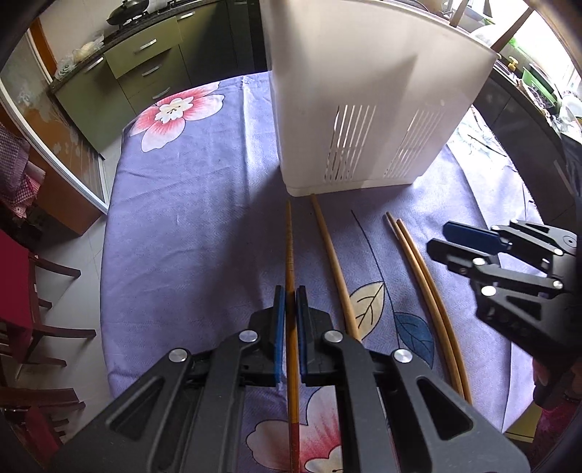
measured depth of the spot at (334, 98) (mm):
97
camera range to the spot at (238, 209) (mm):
188
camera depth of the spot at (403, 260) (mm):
169
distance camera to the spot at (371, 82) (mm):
87
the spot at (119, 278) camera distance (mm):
166
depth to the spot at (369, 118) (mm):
112
